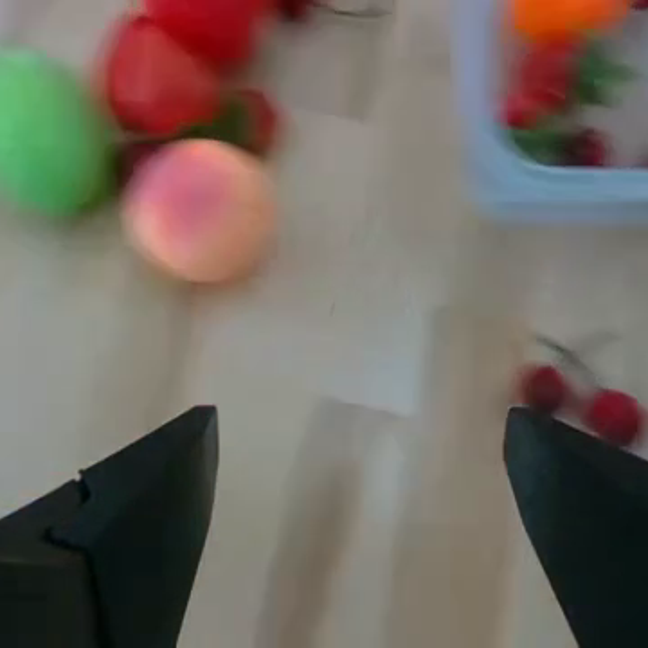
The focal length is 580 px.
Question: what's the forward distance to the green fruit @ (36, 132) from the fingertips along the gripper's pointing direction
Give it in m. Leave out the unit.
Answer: 0.127

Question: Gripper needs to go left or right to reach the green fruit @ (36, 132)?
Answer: left

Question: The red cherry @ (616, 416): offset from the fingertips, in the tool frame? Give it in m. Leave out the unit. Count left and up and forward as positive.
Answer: [-0.107, -0.052, 0.103]

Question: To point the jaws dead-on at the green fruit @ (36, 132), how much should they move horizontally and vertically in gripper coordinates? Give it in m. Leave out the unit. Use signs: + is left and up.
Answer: [0.111, 0.051]

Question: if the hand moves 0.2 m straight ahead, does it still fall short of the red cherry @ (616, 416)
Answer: No

